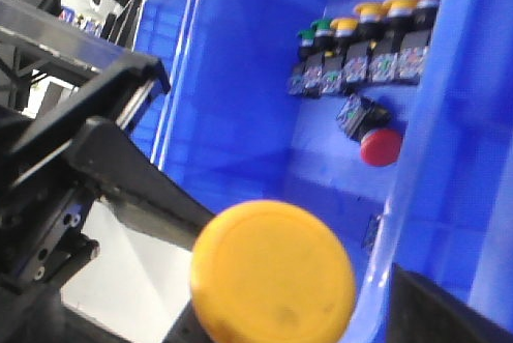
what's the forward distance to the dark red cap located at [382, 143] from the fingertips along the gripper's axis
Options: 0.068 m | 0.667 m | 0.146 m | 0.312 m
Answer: 0.312 m
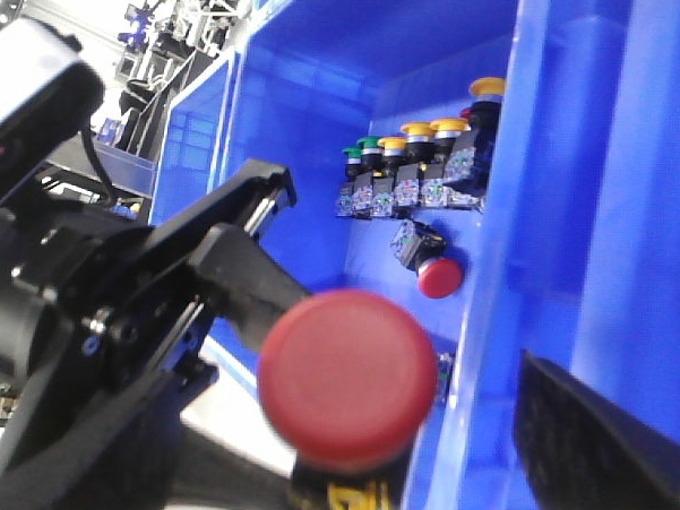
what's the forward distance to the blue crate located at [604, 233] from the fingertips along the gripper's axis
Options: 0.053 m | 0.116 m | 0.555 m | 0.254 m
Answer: 0.053 m
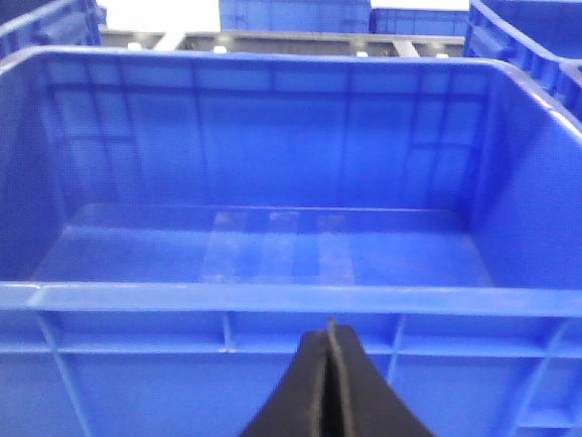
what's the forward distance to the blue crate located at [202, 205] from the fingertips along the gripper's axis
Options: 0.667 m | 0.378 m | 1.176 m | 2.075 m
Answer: 0.378 m
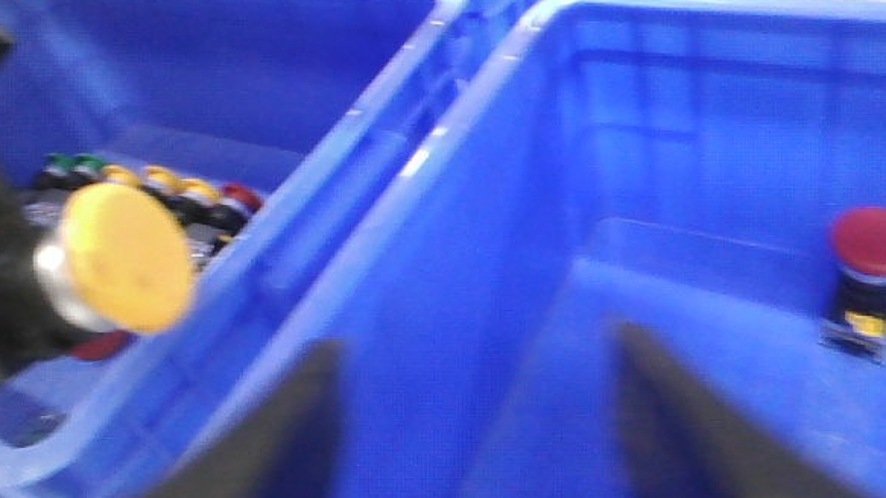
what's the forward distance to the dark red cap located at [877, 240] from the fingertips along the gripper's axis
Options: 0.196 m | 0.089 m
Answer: 0.196 m
